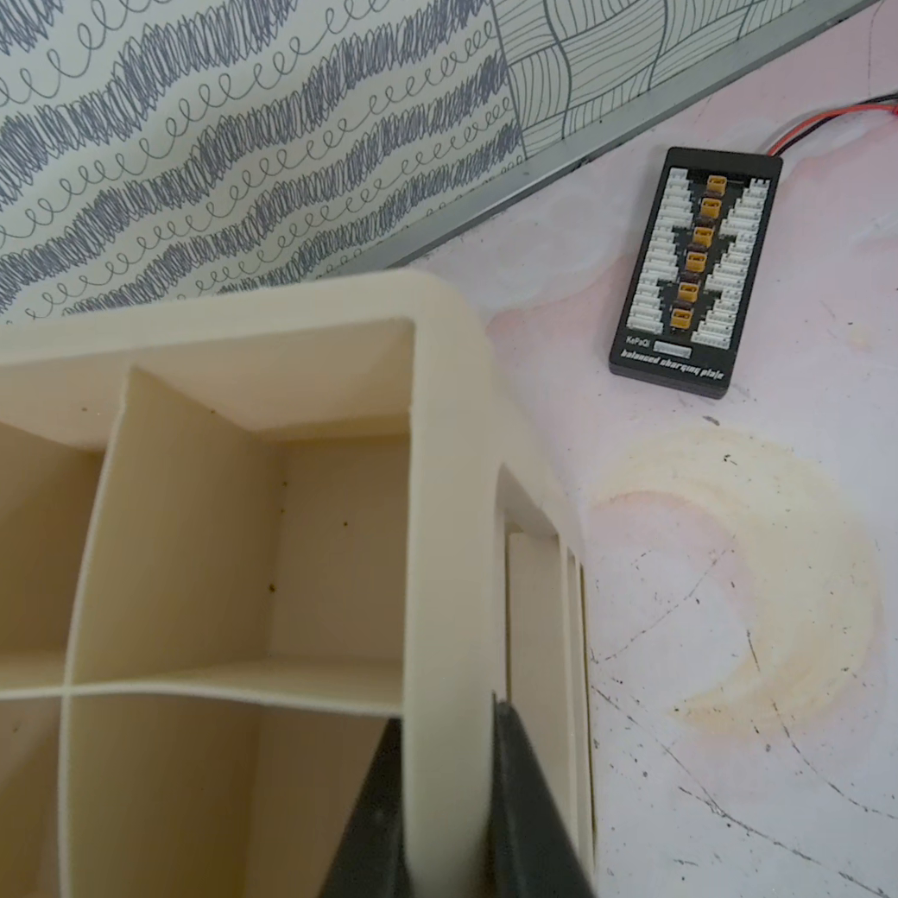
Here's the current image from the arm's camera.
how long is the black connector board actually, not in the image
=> ~144 mm
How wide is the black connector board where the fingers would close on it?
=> ~65 mm
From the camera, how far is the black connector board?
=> ~341 mm
